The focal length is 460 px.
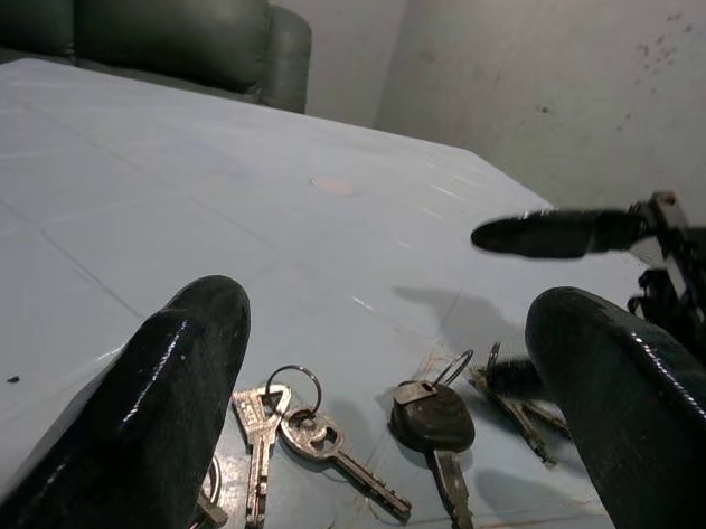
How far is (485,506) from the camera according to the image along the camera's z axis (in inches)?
6.78

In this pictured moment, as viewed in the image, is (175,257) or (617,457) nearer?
(617,457)

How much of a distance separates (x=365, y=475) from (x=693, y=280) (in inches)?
6.08

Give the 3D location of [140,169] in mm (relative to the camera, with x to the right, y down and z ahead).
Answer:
(-182, -82, 390)

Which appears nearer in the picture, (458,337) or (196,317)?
(196,317)

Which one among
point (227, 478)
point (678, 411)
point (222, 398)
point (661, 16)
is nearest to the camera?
point (678, 411)

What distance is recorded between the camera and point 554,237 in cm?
23.9

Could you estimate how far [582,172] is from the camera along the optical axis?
0.917 m

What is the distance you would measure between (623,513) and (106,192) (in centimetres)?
35.3

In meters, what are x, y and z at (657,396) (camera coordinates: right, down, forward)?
(0.043, 0.019, 0.064)

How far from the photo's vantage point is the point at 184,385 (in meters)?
0.067

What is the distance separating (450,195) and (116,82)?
526mm

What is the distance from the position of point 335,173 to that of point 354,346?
0.328 m

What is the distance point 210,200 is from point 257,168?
0.120 metres

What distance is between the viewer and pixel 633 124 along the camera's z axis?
0.842 m

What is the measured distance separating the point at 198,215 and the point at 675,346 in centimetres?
31.7

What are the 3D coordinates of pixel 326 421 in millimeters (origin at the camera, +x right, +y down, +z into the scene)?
(-10, 63, 183)

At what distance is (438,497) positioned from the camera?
0.564 feet

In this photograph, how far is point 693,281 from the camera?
184 mm

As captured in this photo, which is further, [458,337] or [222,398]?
[458,337]

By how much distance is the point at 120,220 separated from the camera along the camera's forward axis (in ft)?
0.979

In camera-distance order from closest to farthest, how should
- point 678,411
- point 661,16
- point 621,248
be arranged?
point 678,411, point 621,248, point 661,16

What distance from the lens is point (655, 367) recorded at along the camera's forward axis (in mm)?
67
